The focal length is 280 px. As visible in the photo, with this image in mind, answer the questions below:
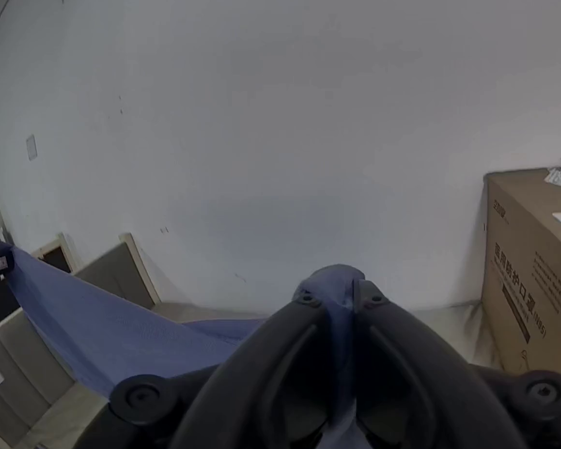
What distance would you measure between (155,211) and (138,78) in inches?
22.04

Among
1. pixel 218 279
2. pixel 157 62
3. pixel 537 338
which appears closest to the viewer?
pixel 537 338

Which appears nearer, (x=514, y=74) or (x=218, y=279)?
(x=514, y=74)

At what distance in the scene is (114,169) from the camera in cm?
117.7

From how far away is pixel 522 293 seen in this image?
0.467 metres

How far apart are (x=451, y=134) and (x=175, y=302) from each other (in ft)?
4.669

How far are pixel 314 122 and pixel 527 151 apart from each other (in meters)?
0.681

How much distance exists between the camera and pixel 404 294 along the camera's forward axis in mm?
921

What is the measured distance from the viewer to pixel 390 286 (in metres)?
0.927

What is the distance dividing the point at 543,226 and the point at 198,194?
1064 mm

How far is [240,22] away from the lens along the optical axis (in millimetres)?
725

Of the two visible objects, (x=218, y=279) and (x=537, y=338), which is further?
(x=218, y=279)

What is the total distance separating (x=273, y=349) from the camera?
0.246 feet

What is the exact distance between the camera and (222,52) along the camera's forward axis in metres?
0.785

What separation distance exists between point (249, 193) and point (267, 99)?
328mm

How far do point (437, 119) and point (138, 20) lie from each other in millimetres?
1206

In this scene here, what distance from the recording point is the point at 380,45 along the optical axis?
618 millimetres

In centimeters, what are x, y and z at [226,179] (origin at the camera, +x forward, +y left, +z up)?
(97.1, 19.5, 15.2)

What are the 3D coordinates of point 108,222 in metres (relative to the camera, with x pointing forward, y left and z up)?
(1.347, 0.934, -0.029)

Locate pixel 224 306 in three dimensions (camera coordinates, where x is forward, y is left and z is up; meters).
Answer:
(1.244, 0.263, -0.379)

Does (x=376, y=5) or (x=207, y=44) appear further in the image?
(x=207, y=44)

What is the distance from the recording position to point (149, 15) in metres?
0.819

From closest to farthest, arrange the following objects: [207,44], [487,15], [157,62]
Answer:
[487,15] → [207,44] → [157,62]
